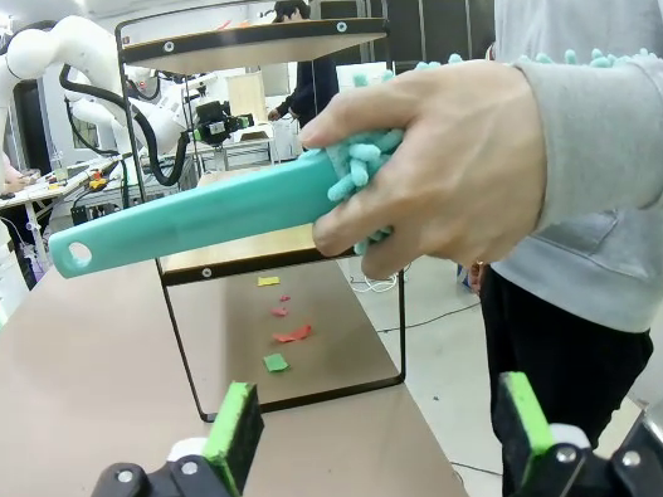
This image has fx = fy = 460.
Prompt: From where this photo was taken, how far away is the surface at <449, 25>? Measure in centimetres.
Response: 506.0 cm

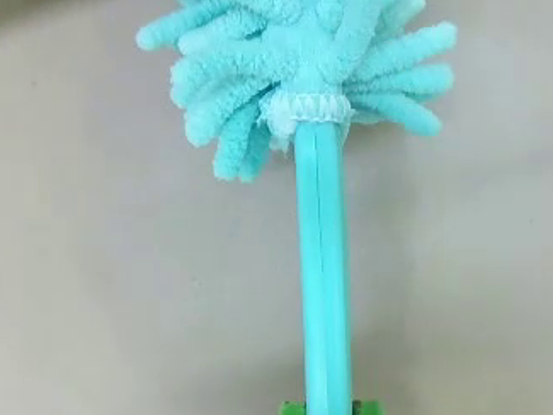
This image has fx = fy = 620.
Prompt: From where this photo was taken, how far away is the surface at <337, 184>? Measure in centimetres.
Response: 12.3 cm

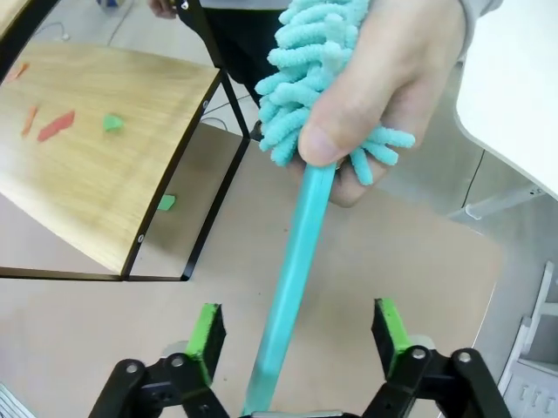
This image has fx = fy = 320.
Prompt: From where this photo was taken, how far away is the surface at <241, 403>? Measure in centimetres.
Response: 36.0 cm

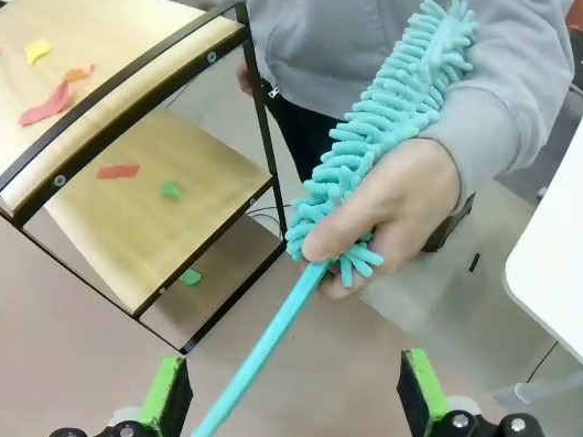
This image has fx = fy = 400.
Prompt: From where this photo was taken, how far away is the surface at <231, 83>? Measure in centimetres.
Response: 203.2 cm

